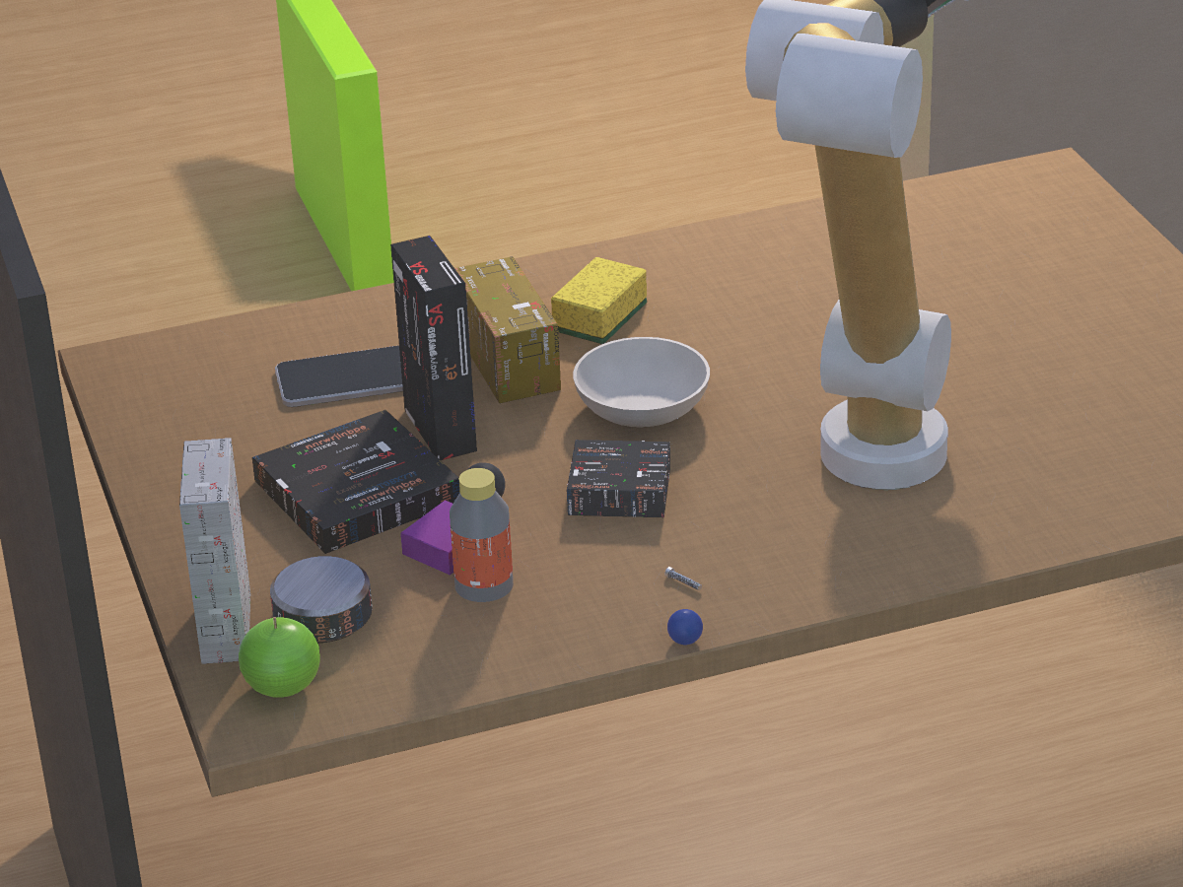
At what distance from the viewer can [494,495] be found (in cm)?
245.1

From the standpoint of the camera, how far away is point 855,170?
7.688ft

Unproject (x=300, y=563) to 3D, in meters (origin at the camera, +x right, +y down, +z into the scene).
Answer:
(-0.250, 0.103, 2.484)

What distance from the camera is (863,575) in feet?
8.203

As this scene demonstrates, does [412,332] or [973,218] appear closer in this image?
[412,332]

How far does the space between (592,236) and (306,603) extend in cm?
186.5

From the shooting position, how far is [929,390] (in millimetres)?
2563

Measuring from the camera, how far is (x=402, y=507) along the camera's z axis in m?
2.577

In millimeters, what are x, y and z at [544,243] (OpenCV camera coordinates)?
(-68, -291, 4217)

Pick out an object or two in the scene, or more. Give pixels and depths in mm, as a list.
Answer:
- bolt [682,579]: 2494 mm
- box [511,331]: 2713 mm

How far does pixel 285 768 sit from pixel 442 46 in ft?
8.545

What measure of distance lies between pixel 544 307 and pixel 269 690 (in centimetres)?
55.4

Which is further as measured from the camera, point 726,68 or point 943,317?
point 726,68

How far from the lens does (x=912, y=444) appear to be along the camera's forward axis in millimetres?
2602

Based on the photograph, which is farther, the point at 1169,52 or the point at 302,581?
the point at 1169,52

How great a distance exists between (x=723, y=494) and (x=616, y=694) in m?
0.275

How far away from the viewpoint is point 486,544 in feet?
8.051

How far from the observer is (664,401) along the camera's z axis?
2734 mm
